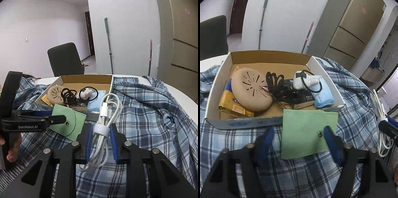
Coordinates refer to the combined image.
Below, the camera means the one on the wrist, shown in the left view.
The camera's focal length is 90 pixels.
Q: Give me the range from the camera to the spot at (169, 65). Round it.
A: Maybe 0.69 metres.
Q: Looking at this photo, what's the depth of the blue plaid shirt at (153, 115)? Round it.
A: It's roughly 0.22 metres from the lens.
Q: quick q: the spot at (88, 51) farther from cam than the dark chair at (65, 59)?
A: yes
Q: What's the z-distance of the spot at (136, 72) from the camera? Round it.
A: 1.29 metres, roughly.
